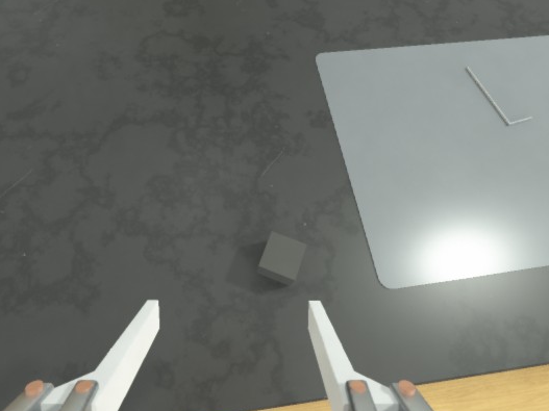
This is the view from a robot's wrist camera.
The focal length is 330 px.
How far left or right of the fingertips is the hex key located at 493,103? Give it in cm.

Should be 26.0cm to the right.

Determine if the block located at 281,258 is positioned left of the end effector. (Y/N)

N.

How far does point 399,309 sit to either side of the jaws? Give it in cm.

It comes to 12.4cm to the right.

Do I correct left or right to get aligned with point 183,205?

left

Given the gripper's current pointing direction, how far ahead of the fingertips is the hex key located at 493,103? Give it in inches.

Roughly 8.0in ahead of the tips.

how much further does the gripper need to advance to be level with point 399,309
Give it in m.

Looks like 0.091m.

